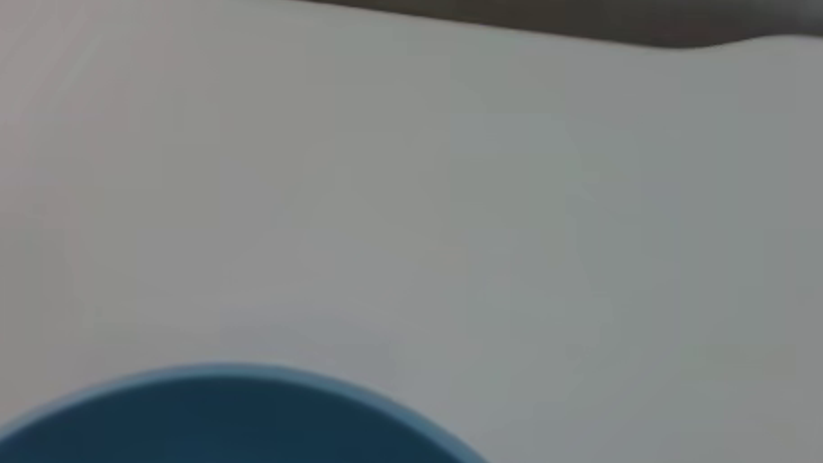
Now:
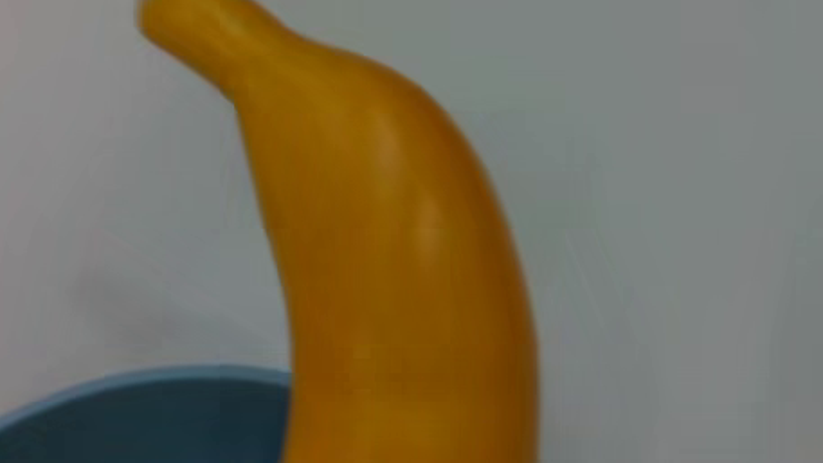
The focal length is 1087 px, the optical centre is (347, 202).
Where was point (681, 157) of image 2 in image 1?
[382, 298]
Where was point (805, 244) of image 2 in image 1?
[472, 365]
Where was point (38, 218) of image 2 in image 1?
out of view
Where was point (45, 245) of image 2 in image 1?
out of view
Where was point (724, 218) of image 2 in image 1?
[412, 346]
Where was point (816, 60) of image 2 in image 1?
[491, 223]
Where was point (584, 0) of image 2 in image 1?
[316, 173]
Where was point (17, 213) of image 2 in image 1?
out of view
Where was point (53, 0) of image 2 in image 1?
out of view
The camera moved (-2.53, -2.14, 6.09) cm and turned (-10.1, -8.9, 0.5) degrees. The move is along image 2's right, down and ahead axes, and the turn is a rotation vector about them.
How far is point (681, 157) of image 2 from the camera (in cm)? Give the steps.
In image 1: (382, 298)
Lens distortion: small
With the camera's turn undone = (382, 298) rotated by (10.1, 8.9, -0.5) degrees = (554, 104)
Parallax in x = 554 − 681 = -127 px
Pixels from centre = 554 − 347 = 207 px
Depth = (focal length × move right − pixels from centre × move ahead) ÷ parallax = (1087 × (-2.53) − 207 × 6.09) ÷ (-127) = (-2750.11 − 1260.63) ÷ (-127) = -4010.74 ÷ (-127) = 31.6 cm
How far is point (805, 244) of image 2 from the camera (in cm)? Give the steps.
In image 1: (472, 365)
Lens distortion: small
With the camera's turn undone = (472, 365) rotated by (10.1, 8.9, -0.5) degrees = (646, 172)
Parallax in x = 646 − 805 = -159 px
Pixels from centre = 646 − 347 = 299 px
Depth = (focal length × move right − pixels from centre × move ahead) ÷ parallax = (1087 × (-2.53) − 299 × 6.09) ÷ (-159) = (-2750.11 − 1820.91) ÷ (-159) = -4571.02 ÷ (-159) = 28.7 cm
